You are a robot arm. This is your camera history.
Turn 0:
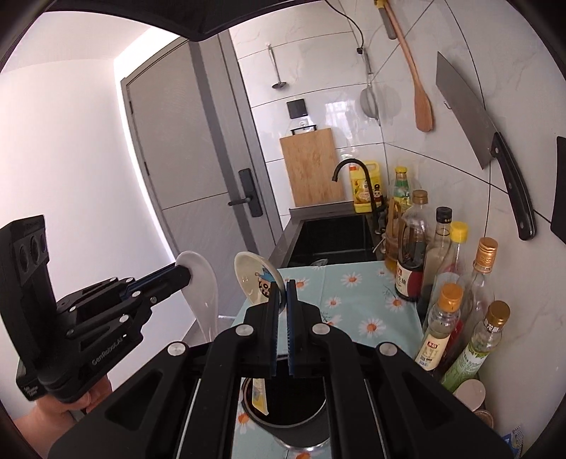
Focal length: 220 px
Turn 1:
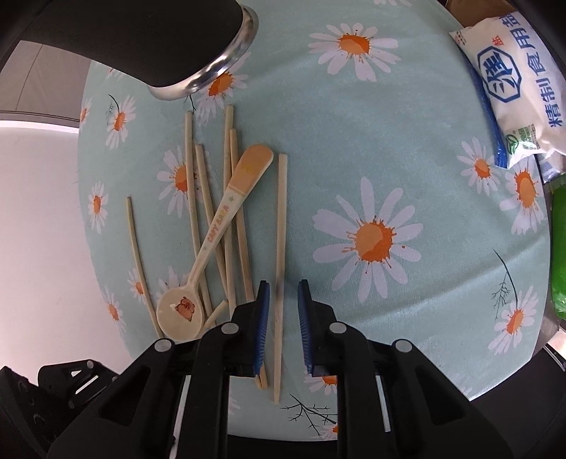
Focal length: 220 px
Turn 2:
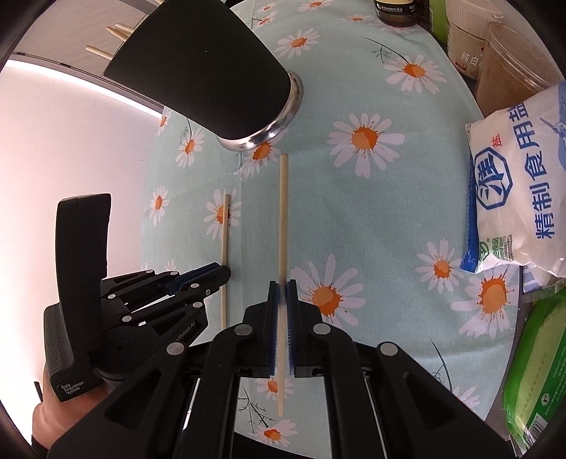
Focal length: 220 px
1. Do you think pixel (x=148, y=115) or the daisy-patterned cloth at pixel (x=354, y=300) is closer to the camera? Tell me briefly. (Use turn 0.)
The daisy-patterned cloth at pixel (x=354, y=300) is closer to the camera.
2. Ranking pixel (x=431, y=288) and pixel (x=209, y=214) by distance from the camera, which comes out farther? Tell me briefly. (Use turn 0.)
That's pixel (x=209, y=214).
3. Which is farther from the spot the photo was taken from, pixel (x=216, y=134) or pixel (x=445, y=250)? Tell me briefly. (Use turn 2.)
Pixel (x=216, y=134) is further.
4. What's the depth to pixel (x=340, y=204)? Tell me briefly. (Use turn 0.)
About 1070 mm.
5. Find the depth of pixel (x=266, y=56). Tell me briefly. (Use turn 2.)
Estimated at 143 mm.
